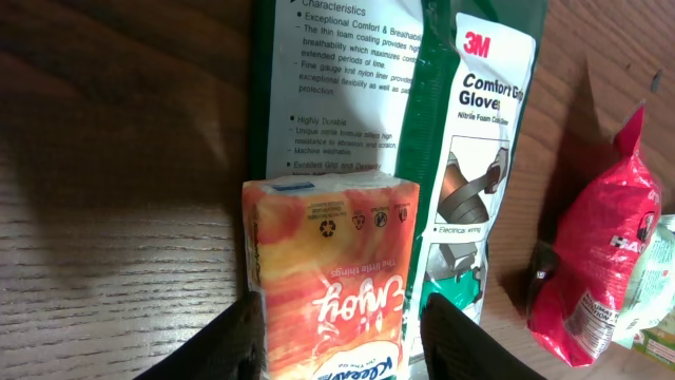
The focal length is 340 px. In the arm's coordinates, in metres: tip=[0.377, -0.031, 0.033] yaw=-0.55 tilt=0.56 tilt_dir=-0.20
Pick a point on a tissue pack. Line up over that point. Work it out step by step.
Tissue pack: at (329, 285)
Spot straight below the gripper: (336, 311)
Offset right in the picture ≈ -0.002 m
Offset up in the picture ≈ 0.008 m
Picture right, in the arm's axes = (cos(yaw), sin(yaw)) = (cos(-0.55), sin(-0.55)) = (0.853, -0.523)
Picture up, in the arm's axes = (-sin(yaw), cos(yaw)) = (0.523, 0.853)
Move = offset right · picture right + offset up · picture up = -0.002 · (0.853, -0.523) + 0.008 · (0.523, 0.853) = (0.002, 0.008) m
Goal = tip + move = (0.377, -0.031) + (0.002, 0.008) = (0.379, -0.023) m
Distance to move = √(0.002² + 0.008²) = 0.008 m
Lined up before the move (within 0.02 m)? 0.008 < 0.02, so yes
